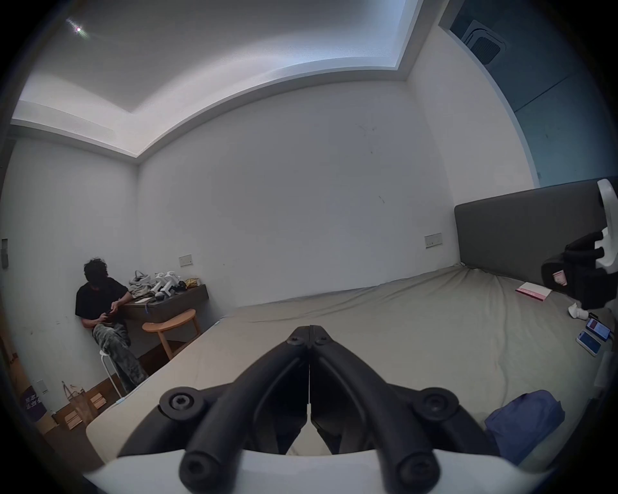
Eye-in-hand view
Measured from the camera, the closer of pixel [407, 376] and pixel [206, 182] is pixel [407, 376].
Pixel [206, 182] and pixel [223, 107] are 0.78 meters apart.
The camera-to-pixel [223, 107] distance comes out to 1.29 meters.
